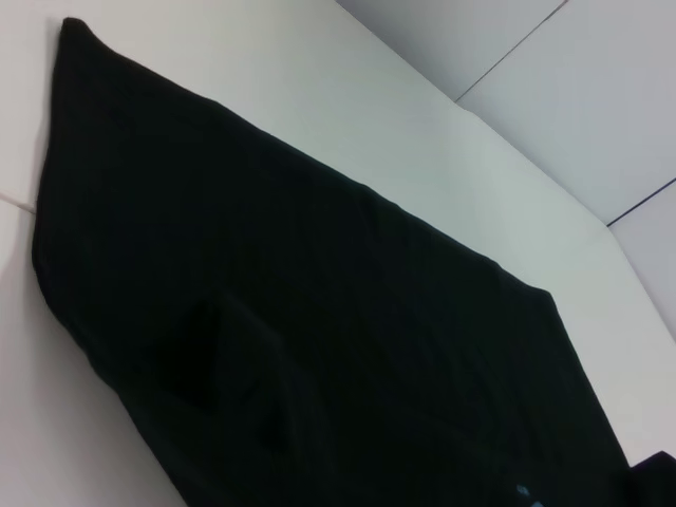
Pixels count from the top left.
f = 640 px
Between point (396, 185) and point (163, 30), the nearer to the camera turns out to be point (163, 30).
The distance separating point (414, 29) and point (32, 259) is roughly 69.2 centimeters.
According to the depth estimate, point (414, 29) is 84.6 centimeters from the camera.
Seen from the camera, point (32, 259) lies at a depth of 26.7 centimeters.
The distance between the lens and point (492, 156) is 86.6 centimeters.
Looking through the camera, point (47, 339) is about 25.0 centimeters away.
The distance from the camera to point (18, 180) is 28.8 centimeters.
